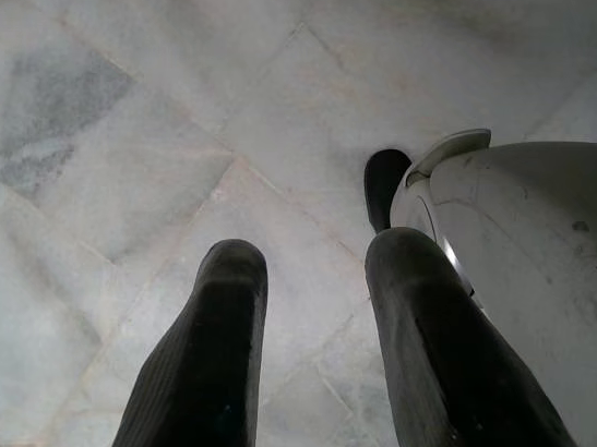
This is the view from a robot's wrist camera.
Along the viewing direction, how far away is pixel (83, 122)?
around 635 millimeters
What is the depth value of pixel (481, 49)?
around 584 millimeters
Depth-wise, which is further back, pixel (107, 423) or pixel (485, 111)?
pixel (107, 423)
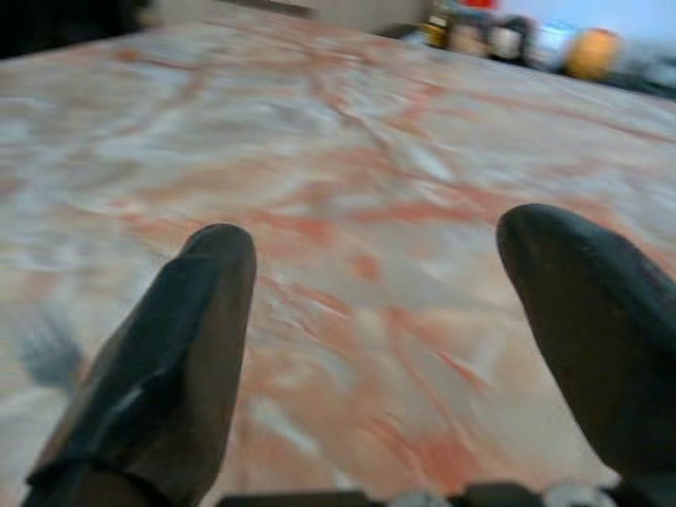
Along the viewing direction, how far away is pixel (385, 271)?
around 287 millimeters
What is the depth value of pixel (528, 185)?
around 390 millimeters
Depth-wise, which is further back, pixel (461, 418) or pixel (463, 117)?
pixel (463, 117)
